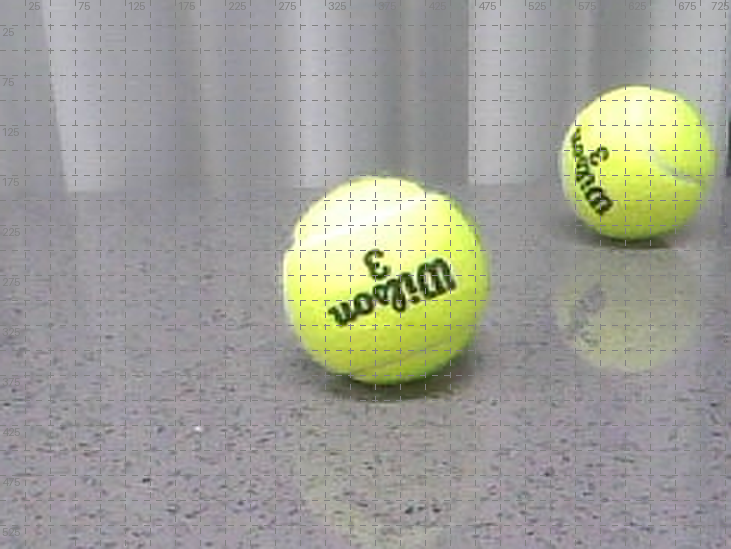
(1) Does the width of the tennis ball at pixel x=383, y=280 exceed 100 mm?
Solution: no
